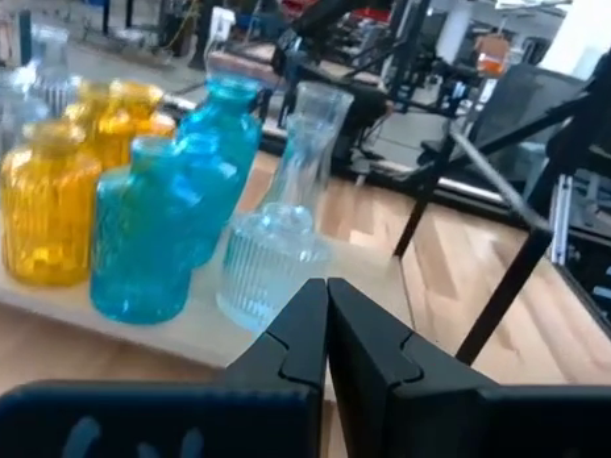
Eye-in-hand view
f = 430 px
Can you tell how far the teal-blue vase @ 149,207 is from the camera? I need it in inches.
Relative to the camera, the teal-blue vase @ 149,207 sits at a depth of 9.3 inches.
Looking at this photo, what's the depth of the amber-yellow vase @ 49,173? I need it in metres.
Looking through the camera, the amber-yellow vase @ 49,173 is about 0.248 metres away.
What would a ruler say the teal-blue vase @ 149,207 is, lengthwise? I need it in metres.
In the real world, the longest dimension of the teal-blue vase @ 149,207 is about 0.114 metres.
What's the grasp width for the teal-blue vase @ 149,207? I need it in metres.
The real width of the teal-blue vase @ 149,207 is roughly 0.056 metres.
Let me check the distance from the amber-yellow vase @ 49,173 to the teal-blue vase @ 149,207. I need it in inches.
As the crow flies, the amber-yellow vase @ 49,173 to the teal-blue vase @ 149,207 is 2.7 inches.
